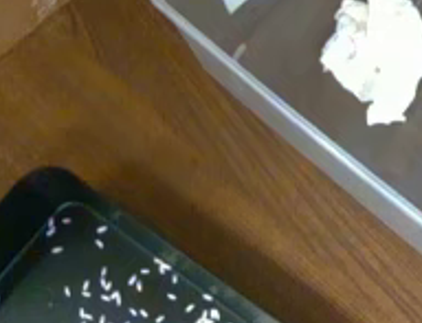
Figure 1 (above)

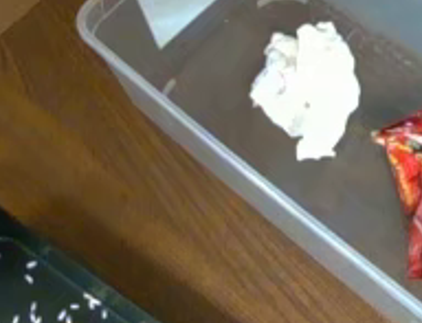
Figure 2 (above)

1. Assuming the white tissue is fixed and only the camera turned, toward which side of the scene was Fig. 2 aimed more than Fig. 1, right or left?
Right.
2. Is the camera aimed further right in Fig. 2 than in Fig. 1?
Yes.
